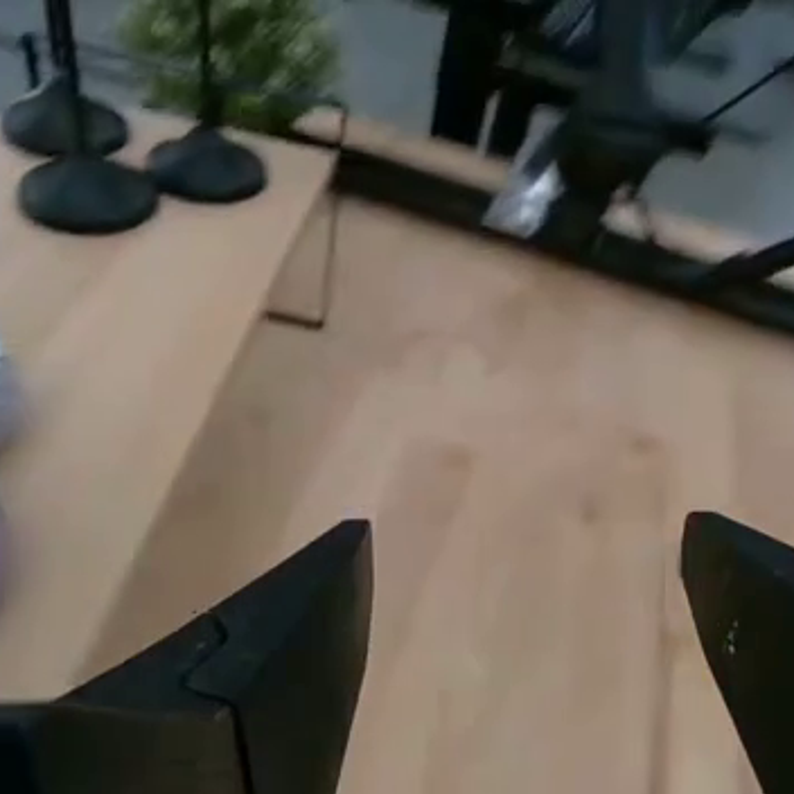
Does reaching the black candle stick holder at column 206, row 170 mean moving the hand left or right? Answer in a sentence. Relative to the gripper, the black candle stick holder at column 206, row 170 is on the left.
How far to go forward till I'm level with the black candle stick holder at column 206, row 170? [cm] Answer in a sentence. Ignoring sideways offset, the black candle stick holder at column 206, row 170 is ahead of the fingertips along the approach axis by 33.2 centimetres.
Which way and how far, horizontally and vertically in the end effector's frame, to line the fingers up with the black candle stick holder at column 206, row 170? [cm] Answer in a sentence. Aligning the claw with the black candle stick holder at column 206, row 170 in the gripper frame takes 15.0 centimetres left and 4.4 centimetres up.
